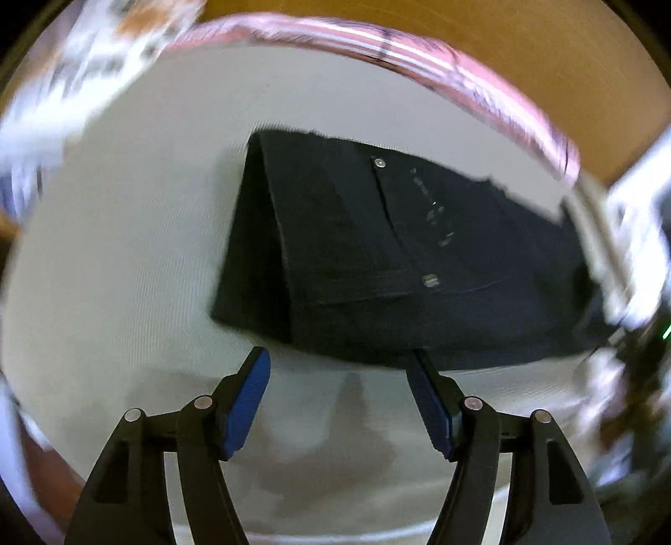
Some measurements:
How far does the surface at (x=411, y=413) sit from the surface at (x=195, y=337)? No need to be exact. Roughly 16 cm in a straight line.
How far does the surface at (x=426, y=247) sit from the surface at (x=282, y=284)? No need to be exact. Roughly 11 cm in a straight line.
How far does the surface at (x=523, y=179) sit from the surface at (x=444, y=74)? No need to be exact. Roughly 25 cm in a straight line.
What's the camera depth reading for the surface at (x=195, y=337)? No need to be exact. Approximately 14 cm.
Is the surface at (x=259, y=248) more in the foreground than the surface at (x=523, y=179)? Yep.
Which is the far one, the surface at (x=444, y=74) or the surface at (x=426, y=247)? It's the surface at (x=444, y=74).
